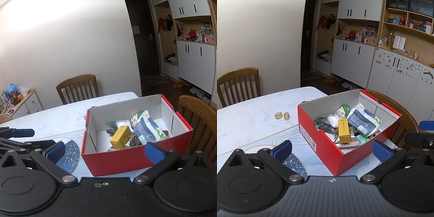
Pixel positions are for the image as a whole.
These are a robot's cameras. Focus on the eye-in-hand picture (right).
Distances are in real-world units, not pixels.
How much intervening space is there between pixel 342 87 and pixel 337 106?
7.211 ft

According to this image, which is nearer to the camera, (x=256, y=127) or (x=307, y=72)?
(x=256, y=127)

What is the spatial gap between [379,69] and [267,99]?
1824 millimetres

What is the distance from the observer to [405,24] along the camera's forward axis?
130.4 cm

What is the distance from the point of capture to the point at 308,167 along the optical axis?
31.6 cm

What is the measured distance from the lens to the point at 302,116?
1.171 ft

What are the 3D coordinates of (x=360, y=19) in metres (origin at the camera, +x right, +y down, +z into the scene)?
(0.602, -1.603, 1.754)

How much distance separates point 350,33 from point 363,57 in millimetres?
805

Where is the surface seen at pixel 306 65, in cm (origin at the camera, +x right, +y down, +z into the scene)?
(-52.5, -113.6, 317.1)

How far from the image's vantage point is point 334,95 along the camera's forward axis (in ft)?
1.459

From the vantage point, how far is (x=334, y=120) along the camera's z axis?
16.52 inches

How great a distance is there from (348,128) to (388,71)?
1.743m

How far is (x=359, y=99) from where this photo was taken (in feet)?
1.730

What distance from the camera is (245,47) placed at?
0.895m

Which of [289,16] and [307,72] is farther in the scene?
[307,72]

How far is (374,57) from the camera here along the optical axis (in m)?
1.845

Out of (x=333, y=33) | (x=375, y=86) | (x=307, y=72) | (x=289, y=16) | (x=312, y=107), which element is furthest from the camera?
(x=307, y=72)
